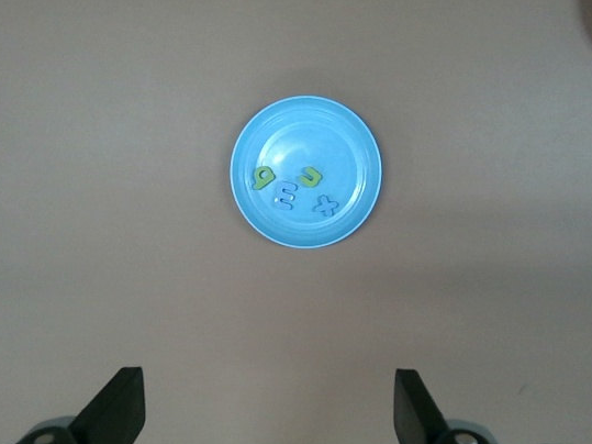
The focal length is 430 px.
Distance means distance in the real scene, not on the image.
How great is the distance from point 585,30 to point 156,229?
0.631 metres

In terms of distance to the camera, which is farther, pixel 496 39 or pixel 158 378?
pixel 158 378

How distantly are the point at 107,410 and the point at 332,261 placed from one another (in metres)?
0.493

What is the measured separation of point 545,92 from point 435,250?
0.824 ft

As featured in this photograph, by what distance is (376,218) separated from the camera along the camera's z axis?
0.592 meters

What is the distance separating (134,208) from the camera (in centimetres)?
60.4

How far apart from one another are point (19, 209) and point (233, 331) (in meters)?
0.356

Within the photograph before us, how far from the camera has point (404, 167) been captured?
1.909ft

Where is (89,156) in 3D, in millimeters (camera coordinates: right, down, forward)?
(-290, -92, 597)

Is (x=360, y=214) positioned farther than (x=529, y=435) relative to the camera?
No

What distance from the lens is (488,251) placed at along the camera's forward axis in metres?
0.591

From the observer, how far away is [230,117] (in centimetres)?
58.3

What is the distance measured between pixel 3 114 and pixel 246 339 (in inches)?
18.38

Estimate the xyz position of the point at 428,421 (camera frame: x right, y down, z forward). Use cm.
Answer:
(3.6, 5.4, 11.4)

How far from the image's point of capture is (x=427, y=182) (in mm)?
583

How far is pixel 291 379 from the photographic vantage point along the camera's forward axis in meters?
0.627

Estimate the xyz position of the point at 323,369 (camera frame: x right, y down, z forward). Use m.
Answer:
(0.040, 0.218, 0.623)

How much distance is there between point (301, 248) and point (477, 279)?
0.252 m

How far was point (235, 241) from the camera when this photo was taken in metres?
0.604

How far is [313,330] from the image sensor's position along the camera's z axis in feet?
2.020
